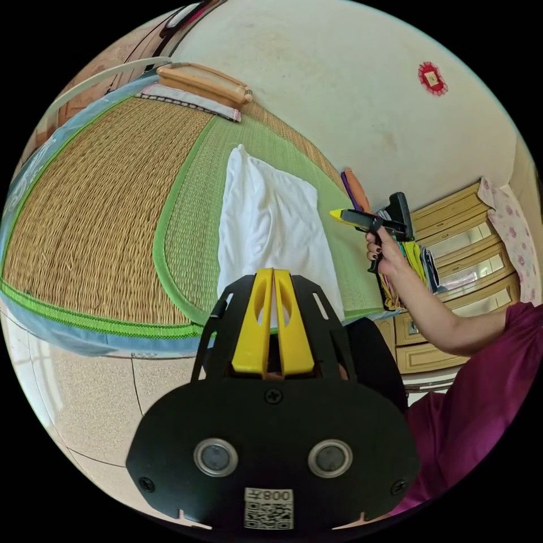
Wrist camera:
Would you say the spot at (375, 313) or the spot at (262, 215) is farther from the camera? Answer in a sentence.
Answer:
I think the spot at (375, 313).
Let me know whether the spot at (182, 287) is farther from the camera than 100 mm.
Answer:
Yep.
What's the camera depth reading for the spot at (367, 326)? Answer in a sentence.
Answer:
It's about 604 mm away.
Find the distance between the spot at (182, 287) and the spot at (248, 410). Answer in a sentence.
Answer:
I get 212 mm.
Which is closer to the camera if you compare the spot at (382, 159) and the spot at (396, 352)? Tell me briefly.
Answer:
the spot at (382, 159)
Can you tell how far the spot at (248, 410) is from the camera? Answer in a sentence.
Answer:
I'd say 42 mm.
